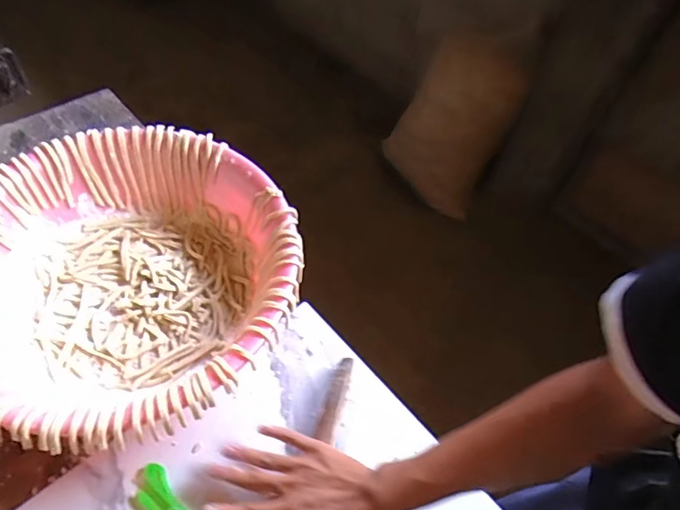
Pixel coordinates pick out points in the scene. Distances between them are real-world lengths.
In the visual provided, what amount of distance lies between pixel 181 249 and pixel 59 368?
0.722ft

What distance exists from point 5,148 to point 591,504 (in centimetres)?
97.2

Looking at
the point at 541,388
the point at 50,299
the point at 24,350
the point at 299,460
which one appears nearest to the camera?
the point at 541,388

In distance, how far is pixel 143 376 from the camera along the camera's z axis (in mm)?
590

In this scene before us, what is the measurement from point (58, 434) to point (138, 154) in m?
0.395

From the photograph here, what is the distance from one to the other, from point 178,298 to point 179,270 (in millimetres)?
46

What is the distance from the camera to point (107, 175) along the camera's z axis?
68.8cm

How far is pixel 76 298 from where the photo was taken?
0.638 m

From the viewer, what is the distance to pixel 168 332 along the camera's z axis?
0.621 m

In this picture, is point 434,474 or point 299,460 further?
point 299,460

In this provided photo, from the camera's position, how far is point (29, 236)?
0.639 meters

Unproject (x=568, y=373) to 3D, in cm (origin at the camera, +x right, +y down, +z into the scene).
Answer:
(19.6, 10.1, 42.0)

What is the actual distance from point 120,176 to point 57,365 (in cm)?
27.7

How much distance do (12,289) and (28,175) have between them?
15.2 centimetres

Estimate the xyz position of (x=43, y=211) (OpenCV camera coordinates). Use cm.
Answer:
(-40.7, -6.1, 65.4)

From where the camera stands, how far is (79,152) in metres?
0.655

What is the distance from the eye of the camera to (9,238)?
616 millimetres

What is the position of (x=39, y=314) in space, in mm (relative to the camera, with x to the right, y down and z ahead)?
(-387, 77, 614)

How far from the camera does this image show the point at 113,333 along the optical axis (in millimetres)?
612

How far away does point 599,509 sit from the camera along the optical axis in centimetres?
50.6

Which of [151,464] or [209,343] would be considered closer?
[151,464]

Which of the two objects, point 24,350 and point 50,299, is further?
point 50,299

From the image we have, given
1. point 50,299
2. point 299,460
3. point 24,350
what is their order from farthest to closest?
point 50,299, point 24,350, point 299,460
